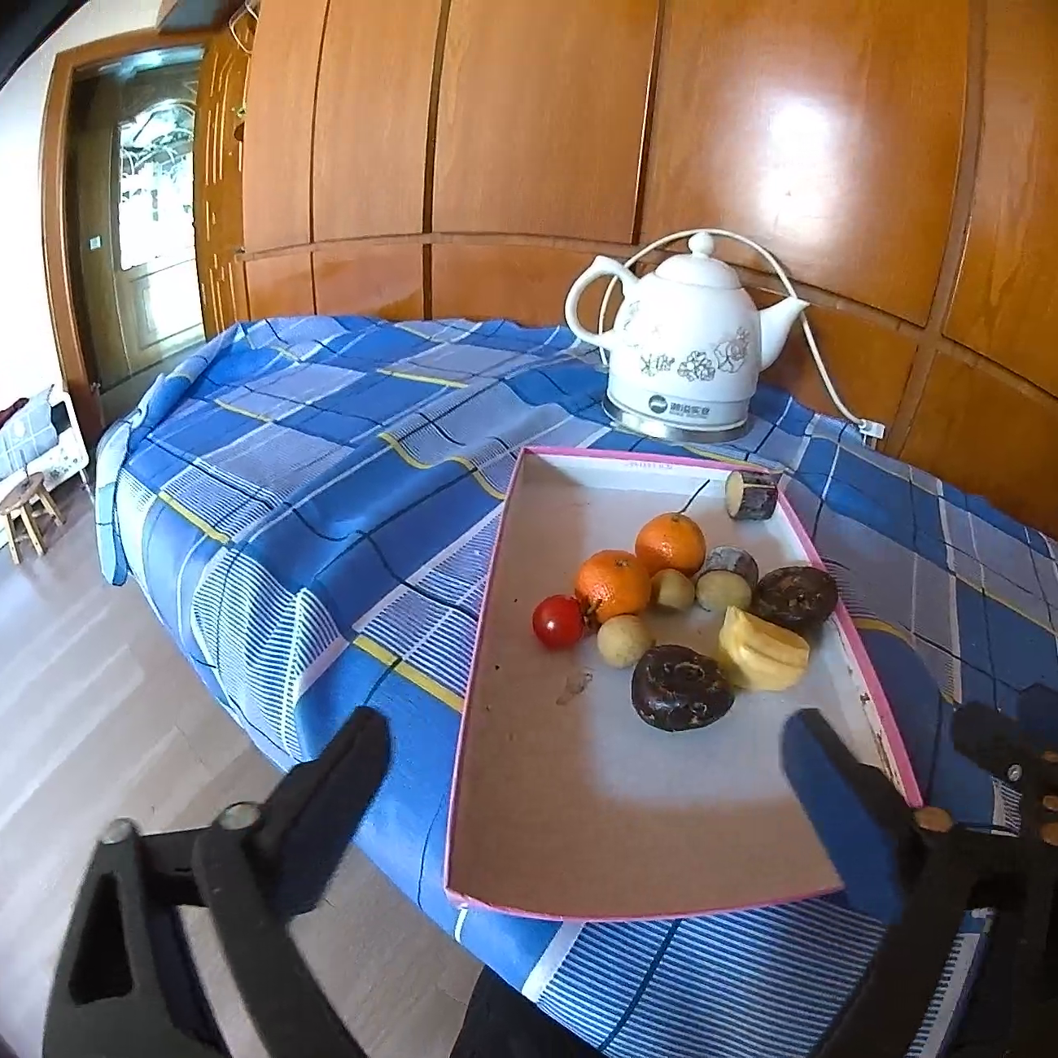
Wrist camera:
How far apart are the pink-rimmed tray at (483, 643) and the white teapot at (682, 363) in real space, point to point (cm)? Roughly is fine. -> 31 centimeters
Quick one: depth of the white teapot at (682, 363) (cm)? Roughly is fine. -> 40 centimeters
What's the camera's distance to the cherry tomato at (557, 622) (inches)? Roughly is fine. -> 9 inches
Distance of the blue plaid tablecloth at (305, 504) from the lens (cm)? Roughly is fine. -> 31 centimeters
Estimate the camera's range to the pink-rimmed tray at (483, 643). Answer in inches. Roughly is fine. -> 9 inches
